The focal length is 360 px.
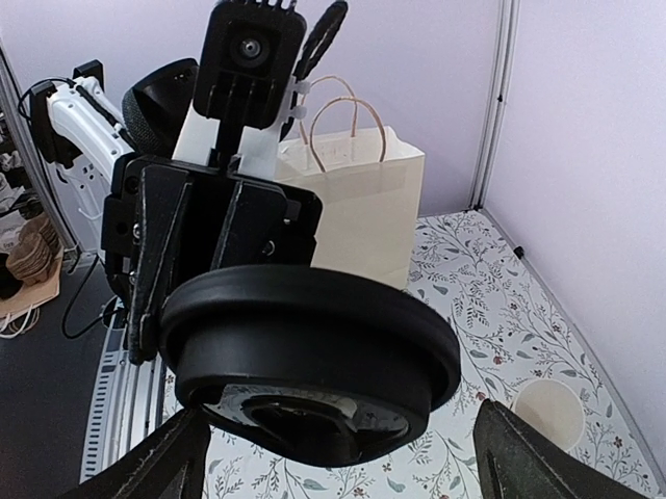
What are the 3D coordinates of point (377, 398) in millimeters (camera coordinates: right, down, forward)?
(9, 30, 66)

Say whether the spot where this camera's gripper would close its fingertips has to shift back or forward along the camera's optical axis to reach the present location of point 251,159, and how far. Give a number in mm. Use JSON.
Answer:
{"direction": "forward", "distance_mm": 60}

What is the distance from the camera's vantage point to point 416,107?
69.2cm

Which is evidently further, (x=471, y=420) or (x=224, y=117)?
(x=471, y=420)

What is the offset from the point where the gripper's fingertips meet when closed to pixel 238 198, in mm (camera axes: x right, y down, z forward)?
(-37, -71, 35)

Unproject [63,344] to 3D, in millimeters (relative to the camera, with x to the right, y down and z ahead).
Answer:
(-527, 190, 535)

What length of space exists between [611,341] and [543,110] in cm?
44.2

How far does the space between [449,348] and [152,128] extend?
0.208 meters

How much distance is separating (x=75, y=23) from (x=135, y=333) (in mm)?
691

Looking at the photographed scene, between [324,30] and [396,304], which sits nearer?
[396,304]

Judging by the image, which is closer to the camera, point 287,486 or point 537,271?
point 287,486

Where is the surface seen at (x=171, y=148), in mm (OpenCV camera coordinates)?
(-102, -62, 200)

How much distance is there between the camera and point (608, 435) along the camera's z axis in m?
0.378

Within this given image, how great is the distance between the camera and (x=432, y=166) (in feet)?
2.605

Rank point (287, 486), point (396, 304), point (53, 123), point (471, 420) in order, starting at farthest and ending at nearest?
point (471, 420)
point (287, 486)
point (53, 123)
point (396, 304)

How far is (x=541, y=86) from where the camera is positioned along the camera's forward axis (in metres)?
0.553

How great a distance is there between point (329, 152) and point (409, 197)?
5.19 inches

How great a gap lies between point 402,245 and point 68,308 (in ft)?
2.275

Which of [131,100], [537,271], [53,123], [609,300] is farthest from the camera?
[537,271]

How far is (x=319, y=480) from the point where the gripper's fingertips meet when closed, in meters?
0.385

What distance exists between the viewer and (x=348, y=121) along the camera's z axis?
2.250 ft

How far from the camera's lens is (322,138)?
1.667ft

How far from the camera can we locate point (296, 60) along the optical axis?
12.0 cm

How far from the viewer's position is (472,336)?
55.0cm

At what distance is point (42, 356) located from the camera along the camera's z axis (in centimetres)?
51.0

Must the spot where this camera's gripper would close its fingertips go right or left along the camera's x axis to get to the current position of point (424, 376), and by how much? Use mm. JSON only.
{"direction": "right", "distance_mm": 19}

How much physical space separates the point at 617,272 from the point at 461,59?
0.509m
